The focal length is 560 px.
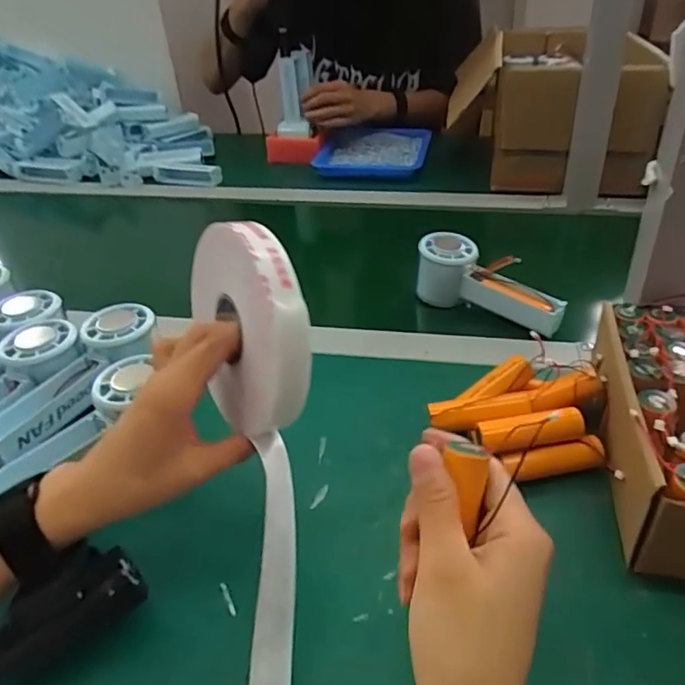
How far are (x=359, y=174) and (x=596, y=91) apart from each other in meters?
0.346

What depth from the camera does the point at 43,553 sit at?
30.2cm

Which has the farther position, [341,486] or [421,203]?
[421,203]

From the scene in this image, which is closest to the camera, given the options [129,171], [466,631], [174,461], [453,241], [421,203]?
[466,631]

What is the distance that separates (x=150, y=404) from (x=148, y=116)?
2.798 feet

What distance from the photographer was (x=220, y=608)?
0.338m

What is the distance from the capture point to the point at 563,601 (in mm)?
321

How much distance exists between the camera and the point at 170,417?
0.304 metres

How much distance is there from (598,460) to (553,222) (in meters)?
0.442

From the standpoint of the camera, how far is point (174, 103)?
3.441 ft

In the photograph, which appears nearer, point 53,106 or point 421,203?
point 421,203

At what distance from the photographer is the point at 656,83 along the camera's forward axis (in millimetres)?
635

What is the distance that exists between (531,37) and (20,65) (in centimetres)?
91.4

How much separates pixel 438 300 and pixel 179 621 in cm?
36.0

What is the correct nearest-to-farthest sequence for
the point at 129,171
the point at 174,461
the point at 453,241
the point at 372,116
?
1. the point at 174,461
2. the point at 453,241
3. the point at 129,171
4. the point at 372,116

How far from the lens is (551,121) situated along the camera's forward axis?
692mm

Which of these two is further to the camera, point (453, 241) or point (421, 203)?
point (421, 203)

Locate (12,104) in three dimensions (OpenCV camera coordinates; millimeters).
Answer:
(-546, -396, 935)

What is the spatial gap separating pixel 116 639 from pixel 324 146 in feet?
2.579

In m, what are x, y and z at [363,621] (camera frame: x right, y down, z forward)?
(0.013, 0.154, 0.321)

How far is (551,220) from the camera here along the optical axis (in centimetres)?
72.1

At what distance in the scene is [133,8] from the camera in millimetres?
959

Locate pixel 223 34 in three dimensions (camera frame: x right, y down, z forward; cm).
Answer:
(-19.9, -52.0, 91.8)
